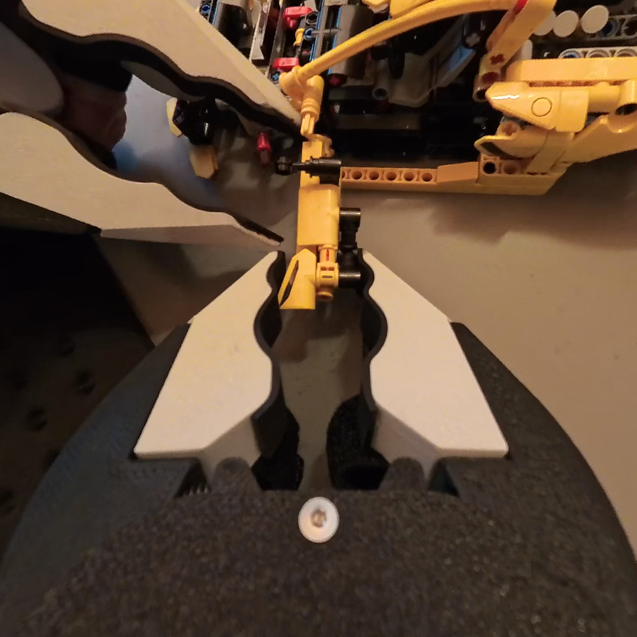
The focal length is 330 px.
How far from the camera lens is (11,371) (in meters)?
0.16

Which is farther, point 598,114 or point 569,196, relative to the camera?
point 569,196

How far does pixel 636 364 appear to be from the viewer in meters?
0.13

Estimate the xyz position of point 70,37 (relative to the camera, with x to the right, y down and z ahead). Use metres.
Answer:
(-0.073, -0.084, 0.093)

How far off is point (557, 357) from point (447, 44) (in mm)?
127

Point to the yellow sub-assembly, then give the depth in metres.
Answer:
(316, 236), 0.122 metres

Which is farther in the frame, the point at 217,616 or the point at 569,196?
the point at 569,196

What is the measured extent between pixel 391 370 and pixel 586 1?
0.16 m

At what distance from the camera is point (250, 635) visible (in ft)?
0.14

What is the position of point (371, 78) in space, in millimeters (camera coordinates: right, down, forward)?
(21, -95, 123)

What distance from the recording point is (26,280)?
0.17 metres

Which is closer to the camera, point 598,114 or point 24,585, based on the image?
point 24,585

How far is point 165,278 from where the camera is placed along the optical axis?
0.17 metres

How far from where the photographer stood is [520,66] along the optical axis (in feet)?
0.34

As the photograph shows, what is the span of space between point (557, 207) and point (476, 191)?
1.36 inches

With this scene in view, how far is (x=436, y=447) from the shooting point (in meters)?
0.07

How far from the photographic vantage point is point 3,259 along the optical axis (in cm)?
16.9

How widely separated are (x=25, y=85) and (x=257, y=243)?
3.73 inches
